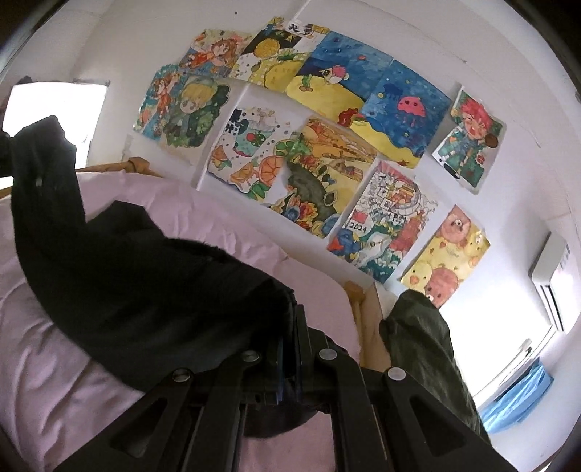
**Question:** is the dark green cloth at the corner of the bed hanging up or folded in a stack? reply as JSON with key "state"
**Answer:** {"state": "hanging"}

**Question:** How far does the spot at (421, 314) sit from the black garment located at (138, 275)? Round it. Say it as you would aloud.
**Answer:** Twenty-five inches

**Question:** Can you tell how far the dark green garment located at (425, 348) is from the camera? Round it. Say it as you would aloud.
**Answer:** Seventeen inches

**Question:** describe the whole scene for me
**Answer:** A bedroom seen at a tilt, with a bed covered in a pale pink sheet and a black garment held up or draped across it. Colorful cartoon-style pictures cover the white wall behind the bed, and a dark green cloth hangs near the bed's wooden corner. Black gripper parts are visible at the bottom of the frame.

**Question:** i need the depth for the black garment located at (138, 275)
Round it. Say it as you would aloud.
**Answer:** Four inches

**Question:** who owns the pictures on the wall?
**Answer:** can't tell from the photo

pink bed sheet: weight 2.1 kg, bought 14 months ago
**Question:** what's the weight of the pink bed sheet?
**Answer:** 2.1 kg

